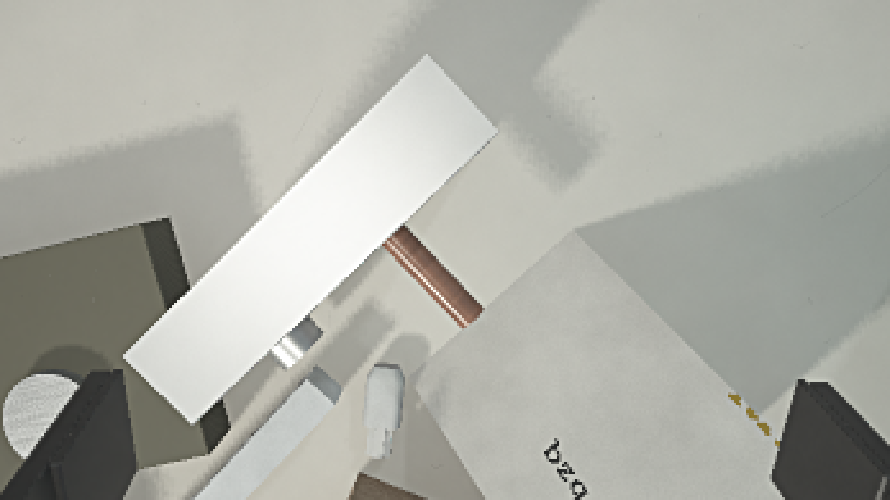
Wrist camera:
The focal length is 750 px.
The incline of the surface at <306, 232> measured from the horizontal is 0 deg.
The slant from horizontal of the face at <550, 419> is 44 deg.
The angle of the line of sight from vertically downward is 7 deg.
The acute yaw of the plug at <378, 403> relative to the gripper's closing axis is 85 deg.
